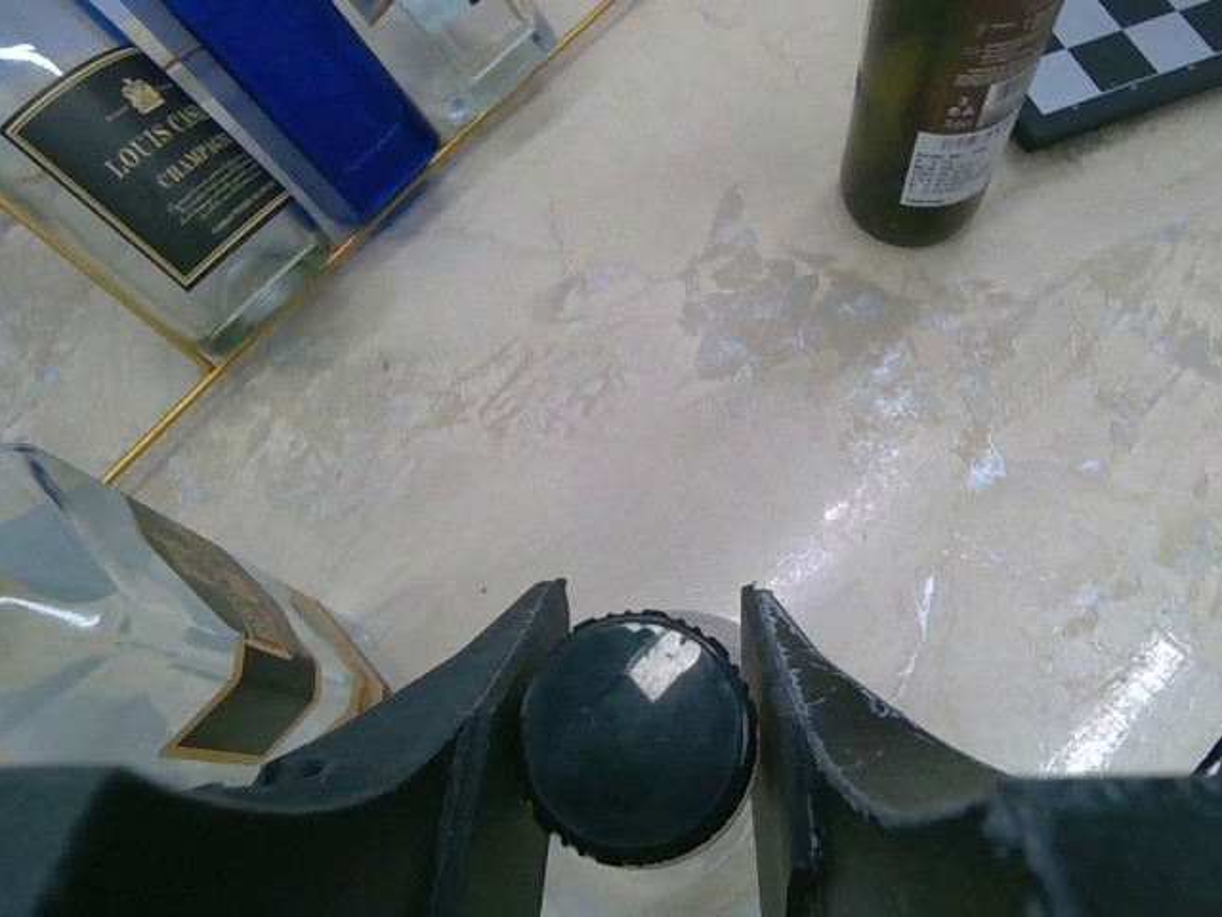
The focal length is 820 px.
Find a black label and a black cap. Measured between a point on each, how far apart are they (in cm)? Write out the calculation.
Black label: pixel (115, 132), depth ≈ 31.7 cm
Black cap: pixel (636, 707), depth ≈ 9.4 cm
Gap across the image ≈ 27.2 cm
Depth gap = 31.7 − 9.4 = 22.3 cm
Straight-line distance = √(gap across the image² + depth gap²) = √(27.2² + 22.3²) = 35.2 cm
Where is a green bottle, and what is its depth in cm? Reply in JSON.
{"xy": [951, 48], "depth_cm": 30.9}
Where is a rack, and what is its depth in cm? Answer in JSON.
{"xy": [216, 367], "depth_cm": 39.0}
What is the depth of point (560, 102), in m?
0.470
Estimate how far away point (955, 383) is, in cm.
39.2
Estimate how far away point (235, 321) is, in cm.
36.3
